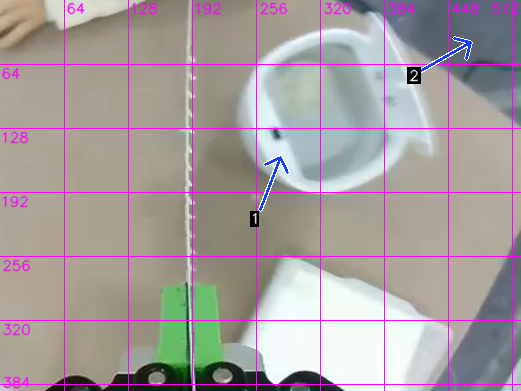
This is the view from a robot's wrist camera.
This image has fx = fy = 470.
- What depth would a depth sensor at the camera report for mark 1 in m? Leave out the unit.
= 0.386
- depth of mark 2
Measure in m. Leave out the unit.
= 1.463
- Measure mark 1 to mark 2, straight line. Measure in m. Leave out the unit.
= 1.379
